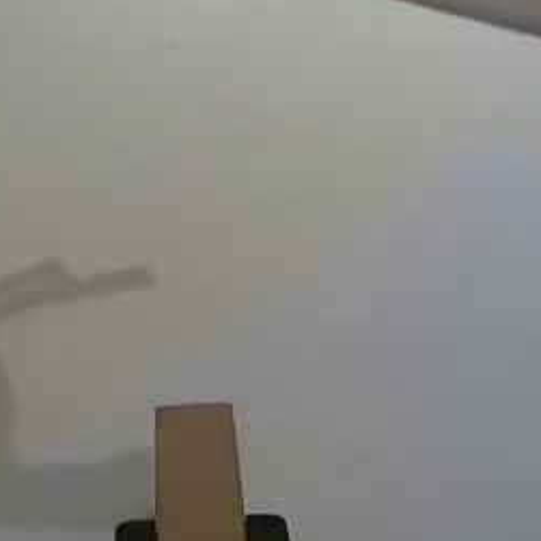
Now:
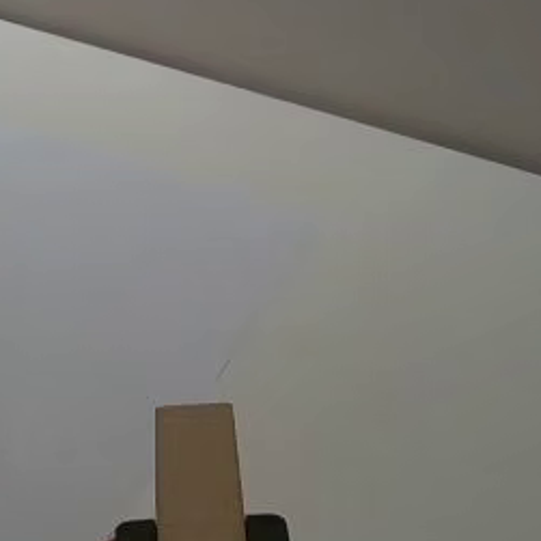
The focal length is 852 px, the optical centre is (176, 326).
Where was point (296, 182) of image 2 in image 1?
out of view
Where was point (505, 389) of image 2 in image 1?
out of view
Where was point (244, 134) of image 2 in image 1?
out of view
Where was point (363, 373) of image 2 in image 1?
out of view
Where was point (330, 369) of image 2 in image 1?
out of view
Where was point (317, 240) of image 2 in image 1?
out of view
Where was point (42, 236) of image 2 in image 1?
out of view
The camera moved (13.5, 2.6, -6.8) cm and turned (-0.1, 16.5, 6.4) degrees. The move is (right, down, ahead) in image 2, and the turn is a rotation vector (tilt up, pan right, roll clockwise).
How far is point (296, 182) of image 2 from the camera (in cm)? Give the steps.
In image 1: out of view, so can't triangulate
Depth ≈ 43.3 cm
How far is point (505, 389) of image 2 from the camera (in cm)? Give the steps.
In image 1: out of view, so can't triangulate
Depth ≈ 33.0 cm
